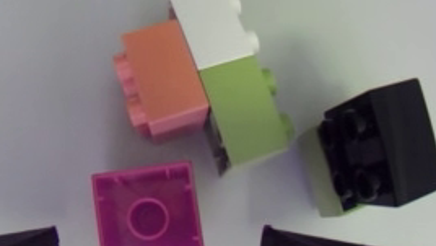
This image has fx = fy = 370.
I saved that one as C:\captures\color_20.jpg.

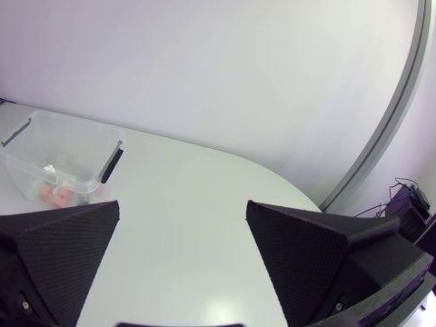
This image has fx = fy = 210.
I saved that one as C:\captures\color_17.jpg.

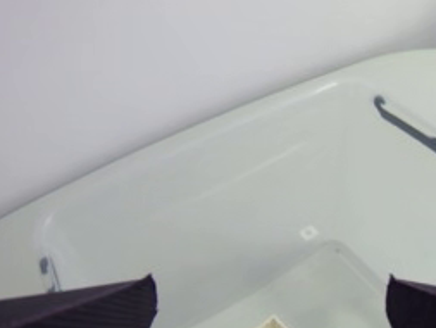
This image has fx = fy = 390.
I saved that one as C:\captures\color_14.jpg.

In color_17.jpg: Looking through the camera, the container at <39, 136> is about 0.40 m away.
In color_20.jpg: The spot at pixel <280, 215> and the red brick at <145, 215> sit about 0.05 m from each other.
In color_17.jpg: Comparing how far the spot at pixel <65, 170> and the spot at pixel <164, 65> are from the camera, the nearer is the spot at pixel <65, 170>.
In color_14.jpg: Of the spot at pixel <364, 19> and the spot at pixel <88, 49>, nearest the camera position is the spot at pixel <88, 49>.
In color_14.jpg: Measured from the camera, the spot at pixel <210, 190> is 0.29 m away.
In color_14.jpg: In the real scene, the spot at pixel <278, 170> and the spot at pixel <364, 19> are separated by 0.50 m, point to point.
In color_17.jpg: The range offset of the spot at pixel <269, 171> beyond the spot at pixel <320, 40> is 0.26 m.
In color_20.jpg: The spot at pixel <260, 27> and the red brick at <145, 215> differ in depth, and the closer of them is the red brick at <145, 215>.
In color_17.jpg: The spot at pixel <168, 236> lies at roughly 0.46 m from the camera.
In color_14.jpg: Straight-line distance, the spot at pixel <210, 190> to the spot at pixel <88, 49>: 0.30 m.
